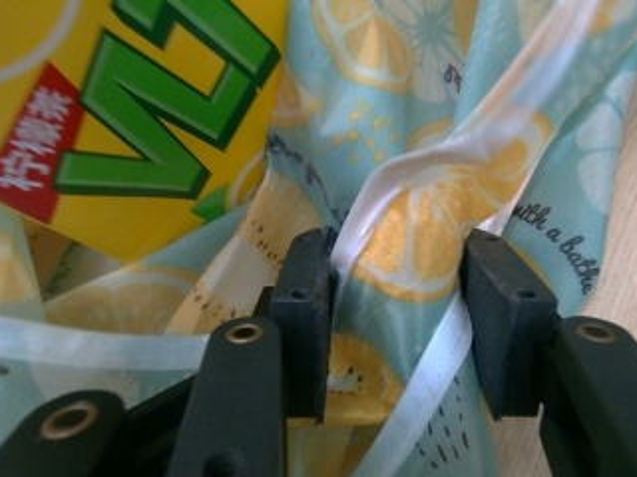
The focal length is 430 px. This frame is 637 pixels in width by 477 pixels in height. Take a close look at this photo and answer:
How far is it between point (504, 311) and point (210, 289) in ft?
0.222

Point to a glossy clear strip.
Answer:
[486, 110]

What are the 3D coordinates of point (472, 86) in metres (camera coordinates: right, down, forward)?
(0.040, -0.040, 0.110)

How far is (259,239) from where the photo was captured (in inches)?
4.24

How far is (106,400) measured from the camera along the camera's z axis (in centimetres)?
6.2

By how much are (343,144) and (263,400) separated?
7.9 cm

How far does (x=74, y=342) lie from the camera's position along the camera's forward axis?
0.288 feet

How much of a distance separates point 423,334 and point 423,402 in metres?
0.012

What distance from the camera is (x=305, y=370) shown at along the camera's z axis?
0.076 metres

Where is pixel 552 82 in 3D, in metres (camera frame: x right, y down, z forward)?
(0.061, -0.041, 0.108)

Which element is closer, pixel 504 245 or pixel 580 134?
pixel 504 245

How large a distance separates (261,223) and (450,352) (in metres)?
0.058

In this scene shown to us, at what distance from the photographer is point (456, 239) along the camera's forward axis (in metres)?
0.089

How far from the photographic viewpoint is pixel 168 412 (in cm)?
6.6

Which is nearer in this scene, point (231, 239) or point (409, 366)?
point (409, 366)

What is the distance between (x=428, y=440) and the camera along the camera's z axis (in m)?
0.079

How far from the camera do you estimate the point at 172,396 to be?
67mm

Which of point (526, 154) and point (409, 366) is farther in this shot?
point (526, 154)
